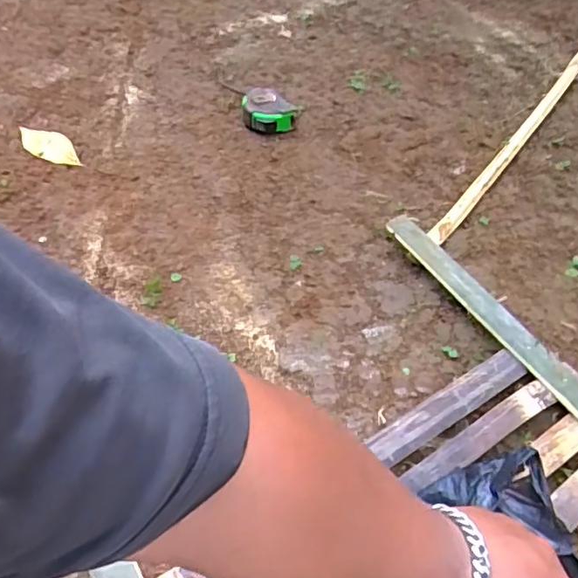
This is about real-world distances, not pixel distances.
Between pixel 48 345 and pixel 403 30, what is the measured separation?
1.034m

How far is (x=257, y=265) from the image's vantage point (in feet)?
2.152

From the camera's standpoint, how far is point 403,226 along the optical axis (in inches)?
25.56

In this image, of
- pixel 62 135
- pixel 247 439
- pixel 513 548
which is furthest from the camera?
pixel 62 135

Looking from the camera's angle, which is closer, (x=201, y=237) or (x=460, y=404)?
(x=460, y=404)

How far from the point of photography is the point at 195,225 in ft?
2.252

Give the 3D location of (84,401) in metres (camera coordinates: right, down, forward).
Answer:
(-0.060, 0.033, 0.160)

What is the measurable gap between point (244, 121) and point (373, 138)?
197 millimetres

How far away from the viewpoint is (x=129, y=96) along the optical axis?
2.777ft

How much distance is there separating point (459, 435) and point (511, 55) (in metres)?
0.764

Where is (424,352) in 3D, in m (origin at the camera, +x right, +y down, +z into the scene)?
(0.147, 0.068, 0.591)

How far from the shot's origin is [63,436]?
0.155 metres

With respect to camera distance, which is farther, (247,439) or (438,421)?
(438,421)

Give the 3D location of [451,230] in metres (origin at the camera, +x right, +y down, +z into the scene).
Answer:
(0.208, -0.074, 0.688)

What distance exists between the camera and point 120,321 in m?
0.186

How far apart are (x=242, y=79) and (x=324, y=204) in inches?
12.21

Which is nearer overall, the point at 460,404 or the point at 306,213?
the point at 460,404

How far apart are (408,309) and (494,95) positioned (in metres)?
0.496

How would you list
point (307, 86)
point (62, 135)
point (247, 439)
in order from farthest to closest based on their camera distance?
point (307, 86), point (62, 135), point (247, 439)

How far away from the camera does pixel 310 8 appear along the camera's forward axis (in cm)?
103.5

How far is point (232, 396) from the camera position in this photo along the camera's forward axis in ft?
0.688

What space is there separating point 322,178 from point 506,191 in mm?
256

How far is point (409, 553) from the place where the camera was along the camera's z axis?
297 millimetres
